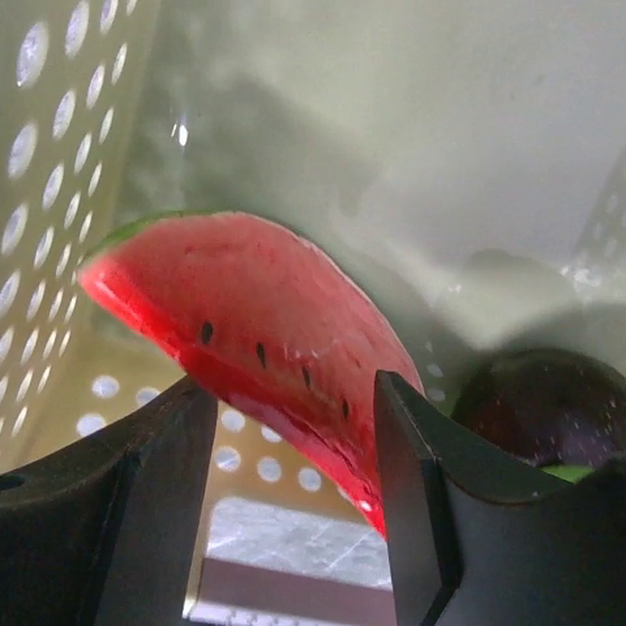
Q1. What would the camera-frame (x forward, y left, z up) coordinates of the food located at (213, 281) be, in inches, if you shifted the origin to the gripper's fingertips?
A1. (-0.7, 0.7, 1.0)

